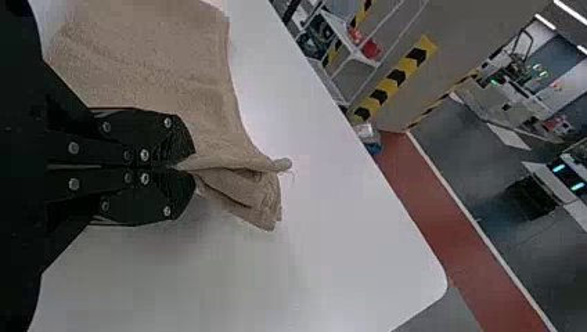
How far from the camera would you say the point at 519,213 is? Tell me briefly. 3.37 meters, roughly.
Range to the point at 522,174? Tell me briefly. Close to 4.70 meters.
How far apart, point to point, are the point at 42,299 and the point at 272,89? Tell me briefly. 0.35 meters or so.
Where along the depth axis is the point at 308,230, counting from the camera? Answer in a sentence. I'd say 0.31 meters.
I need to know which is nearer the camera, the point at 272,89 or the point at 546,39. Tell me briefly. Closer: the point at 272,89
